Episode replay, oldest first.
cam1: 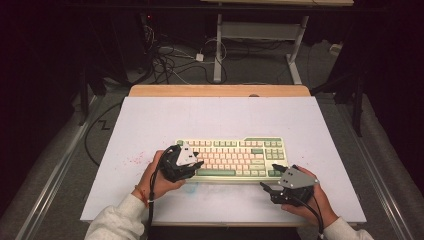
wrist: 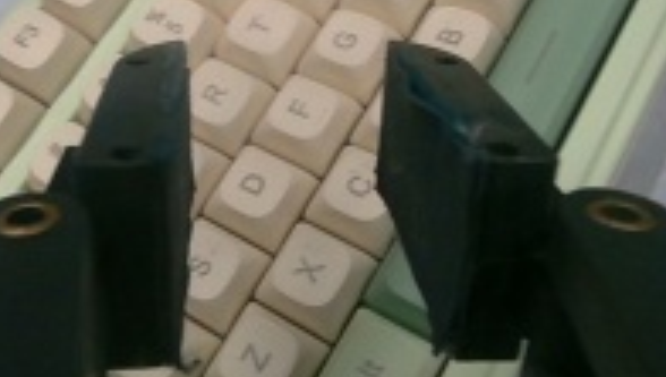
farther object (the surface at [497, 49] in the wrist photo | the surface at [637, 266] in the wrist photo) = the surface at [497, 49] in the wrist photo
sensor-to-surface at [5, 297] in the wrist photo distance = 64 mm
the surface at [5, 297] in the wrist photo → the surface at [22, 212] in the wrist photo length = 14 mm
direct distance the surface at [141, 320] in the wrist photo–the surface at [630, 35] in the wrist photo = 122 mm
